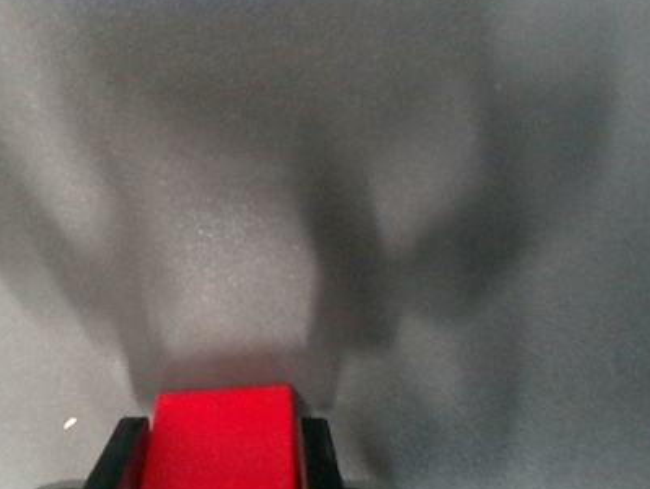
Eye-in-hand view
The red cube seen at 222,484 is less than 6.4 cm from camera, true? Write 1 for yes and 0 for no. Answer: 0
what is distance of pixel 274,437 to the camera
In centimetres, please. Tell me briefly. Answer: Estimated at 14.6 cm.
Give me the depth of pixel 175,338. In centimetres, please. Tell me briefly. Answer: The depth is 14.7 cm.
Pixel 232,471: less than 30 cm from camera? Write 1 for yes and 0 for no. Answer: 1
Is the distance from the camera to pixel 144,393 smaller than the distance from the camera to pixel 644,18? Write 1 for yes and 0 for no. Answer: 0
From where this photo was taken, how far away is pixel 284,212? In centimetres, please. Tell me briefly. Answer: Roughly 13.3 cm.
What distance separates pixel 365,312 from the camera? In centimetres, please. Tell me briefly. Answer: 14.9 cm.
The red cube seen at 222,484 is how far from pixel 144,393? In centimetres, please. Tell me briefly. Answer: Around 3.4 cm.
